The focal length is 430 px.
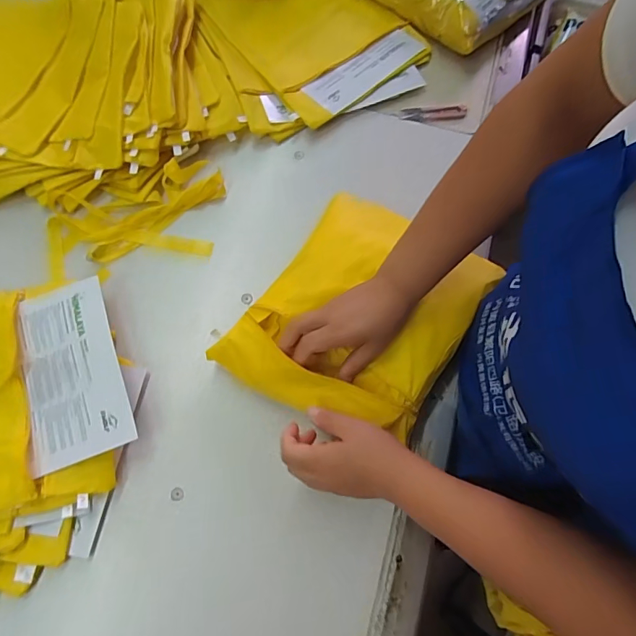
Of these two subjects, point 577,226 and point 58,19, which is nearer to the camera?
point 577,226

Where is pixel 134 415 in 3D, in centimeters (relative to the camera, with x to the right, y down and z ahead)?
(-21.0, 11.2, 48.0)

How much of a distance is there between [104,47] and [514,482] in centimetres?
75.8

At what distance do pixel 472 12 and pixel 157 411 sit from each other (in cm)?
74.5

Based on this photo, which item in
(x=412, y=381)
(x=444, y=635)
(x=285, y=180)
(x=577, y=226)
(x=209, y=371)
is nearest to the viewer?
(x=577, y=226)

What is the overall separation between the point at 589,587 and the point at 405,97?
675mm

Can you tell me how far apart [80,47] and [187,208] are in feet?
1.02

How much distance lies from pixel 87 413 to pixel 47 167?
348 millimetres

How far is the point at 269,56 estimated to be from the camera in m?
0.73

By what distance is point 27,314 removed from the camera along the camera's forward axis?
1.653 ft

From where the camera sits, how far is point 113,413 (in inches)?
18.23

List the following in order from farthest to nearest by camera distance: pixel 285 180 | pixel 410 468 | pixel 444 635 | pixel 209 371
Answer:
pixel 444 635
pixel 285 180
pixel 209 371
pixel 410 468

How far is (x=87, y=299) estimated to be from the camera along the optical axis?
20.01 inches

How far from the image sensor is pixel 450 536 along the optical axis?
0.34m

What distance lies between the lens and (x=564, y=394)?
10.09 inches

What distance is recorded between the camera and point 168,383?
0.52 metres

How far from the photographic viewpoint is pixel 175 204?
594 millimetres

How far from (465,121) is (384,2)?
273 millimetres

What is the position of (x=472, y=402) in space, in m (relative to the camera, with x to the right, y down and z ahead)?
(0.165, 0.092, 0.457)

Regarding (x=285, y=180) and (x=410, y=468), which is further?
(x=285, y=180)

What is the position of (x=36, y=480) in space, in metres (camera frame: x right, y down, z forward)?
(-0.298, 0.172, 0.439)

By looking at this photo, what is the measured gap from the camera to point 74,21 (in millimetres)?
644

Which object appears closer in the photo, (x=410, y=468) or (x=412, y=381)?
(x=410, y=468)
